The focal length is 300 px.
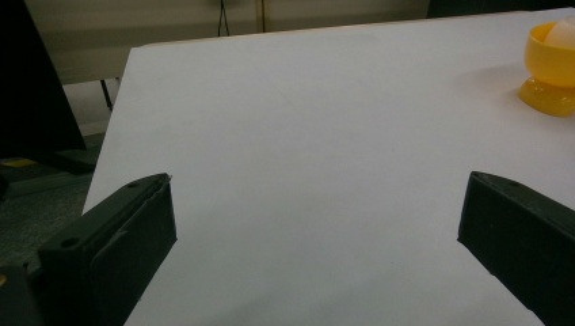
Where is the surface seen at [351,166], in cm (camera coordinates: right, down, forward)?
(4.4, 0.2, 20.0)

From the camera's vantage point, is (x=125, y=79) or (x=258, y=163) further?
(x=125, y=79)

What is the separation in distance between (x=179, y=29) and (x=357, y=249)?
705 millimetres

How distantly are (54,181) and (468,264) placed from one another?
1201mm

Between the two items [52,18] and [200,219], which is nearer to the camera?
[200,219]

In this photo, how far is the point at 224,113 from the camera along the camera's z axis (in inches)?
9.88

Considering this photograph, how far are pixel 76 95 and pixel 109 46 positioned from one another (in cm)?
76.9

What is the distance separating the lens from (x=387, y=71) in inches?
12.55

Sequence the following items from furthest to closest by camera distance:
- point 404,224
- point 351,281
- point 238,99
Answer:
point 238,99, point 404,224, point 351,281

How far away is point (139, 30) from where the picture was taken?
2.198ft

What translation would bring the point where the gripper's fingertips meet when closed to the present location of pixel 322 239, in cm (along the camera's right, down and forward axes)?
(0.9, 3.3, 4.2)

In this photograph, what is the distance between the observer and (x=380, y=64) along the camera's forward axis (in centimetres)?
33.1

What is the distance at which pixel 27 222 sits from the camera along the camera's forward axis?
84.7cm

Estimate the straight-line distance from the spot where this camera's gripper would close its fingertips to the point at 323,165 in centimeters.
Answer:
8.9

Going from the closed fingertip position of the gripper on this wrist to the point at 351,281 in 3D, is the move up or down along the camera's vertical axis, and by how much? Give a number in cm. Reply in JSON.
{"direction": "down", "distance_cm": 4.8}

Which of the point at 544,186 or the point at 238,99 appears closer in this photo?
the point at 544,186

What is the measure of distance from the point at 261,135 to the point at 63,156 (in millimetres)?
1017

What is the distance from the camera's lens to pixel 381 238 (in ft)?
0.511

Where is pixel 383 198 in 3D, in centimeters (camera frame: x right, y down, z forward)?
(5.7, 2.1, 17.7)

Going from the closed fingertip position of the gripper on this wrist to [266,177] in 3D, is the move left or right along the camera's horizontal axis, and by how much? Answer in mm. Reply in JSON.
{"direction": "left", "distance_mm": 23}

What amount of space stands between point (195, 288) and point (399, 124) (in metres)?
0.191

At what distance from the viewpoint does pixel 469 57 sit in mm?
352

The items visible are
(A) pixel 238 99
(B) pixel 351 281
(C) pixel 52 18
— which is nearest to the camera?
(B) pixel 351 281

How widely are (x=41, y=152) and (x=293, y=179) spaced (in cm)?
105.6

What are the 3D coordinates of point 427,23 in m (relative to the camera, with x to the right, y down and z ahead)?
(0.219, -0.218, 0.456)

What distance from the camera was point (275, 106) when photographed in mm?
259

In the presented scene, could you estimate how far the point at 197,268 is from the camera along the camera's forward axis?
0.143m
